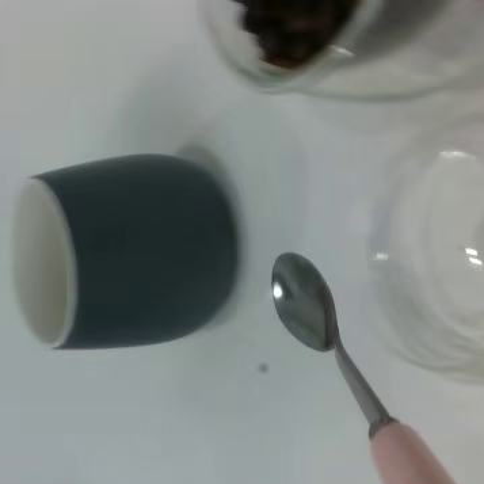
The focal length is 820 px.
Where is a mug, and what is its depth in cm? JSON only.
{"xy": [125, 243], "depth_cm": 36.1}
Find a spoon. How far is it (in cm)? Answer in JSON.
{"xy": [411, 471], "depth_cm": 13.1}
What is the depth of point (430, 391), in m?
0.306
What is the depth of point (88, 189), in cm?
36.6
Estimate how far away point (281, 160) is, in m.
0.359
